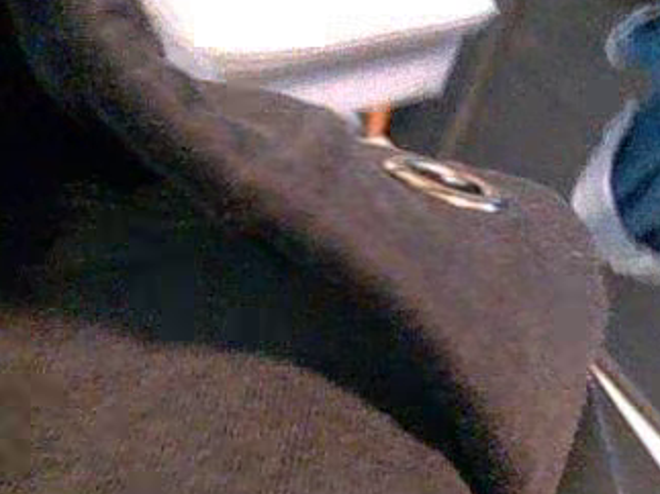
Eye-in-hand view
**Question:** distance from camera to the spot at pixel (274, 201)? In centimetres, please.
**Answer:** 7.3

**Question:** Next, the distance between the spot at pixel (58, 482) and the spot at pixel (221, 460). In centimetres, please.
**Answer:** 1.3

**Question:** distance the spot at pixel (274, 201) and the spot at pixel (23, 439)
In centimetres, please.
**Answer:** 2.9

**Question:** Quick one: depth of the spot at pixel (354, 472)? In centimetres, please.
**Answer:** 6.9

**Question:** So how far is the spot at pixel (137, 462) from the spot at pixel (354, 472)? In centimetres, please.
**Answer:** 1.8

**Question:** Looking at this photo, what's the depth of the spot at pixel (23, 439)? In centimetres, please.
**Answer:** 7.2

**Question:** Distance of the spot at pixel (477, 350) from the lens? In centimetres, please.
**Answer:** 7.2

